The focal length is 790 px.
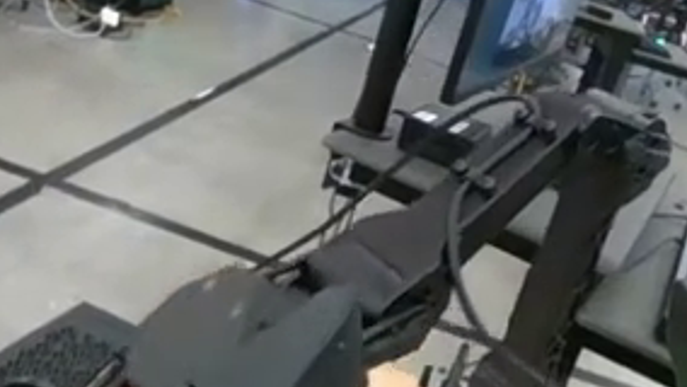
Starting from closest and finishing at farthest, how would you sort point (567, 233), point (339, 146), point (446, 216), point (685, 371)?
point (685, 371), point (446, 216), point (567, 233), point (339, 146)

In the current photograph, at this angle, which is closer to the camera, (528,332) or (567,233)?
(567,233)

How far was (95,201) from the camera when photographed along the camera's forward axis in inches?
110.15

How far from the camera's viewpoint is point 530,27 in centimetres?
119.9

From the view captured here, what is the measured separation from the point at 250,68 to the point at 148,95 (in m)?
0.841

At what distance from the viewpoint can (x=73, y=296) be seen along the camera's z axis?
7.542ft

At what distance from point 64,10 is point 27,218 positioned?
6.905ft

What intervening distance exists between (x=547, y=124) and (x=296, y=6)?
5.335 m

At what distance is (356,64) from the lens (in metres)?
5.091

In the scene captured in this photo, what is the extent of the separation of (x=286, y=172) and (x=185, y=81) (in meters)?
0.970

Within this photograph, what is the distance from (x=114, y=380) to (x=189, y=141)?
2.724 m

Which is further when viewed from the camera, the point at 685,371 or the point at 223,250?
the point at 223,250

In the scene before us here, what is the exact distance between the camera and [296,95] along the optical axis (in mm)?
4257

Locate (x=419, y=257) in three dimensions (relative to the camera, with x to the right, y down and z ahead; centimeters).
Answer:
(4.5, 3.7, 45.1)

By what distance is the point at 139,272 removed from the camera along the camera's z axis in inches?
97.98

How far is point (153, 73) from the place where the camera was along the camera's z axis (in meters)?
4.025

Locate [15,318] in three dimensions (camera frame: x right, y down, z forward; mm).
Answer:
(-848, 324, 2171)

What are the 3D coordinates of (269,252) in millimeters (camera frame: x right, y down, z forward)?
(-243, 202, 2755)

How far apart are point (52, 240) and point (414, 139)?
171.4 centimetres

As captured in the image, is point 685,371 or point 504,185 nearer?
point 685,371

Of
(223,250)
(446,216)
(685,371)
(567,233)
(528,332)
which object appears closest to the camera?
(685,371)

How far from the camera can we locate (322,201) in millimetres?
3210

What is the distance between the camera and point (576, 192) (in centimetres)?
58.4
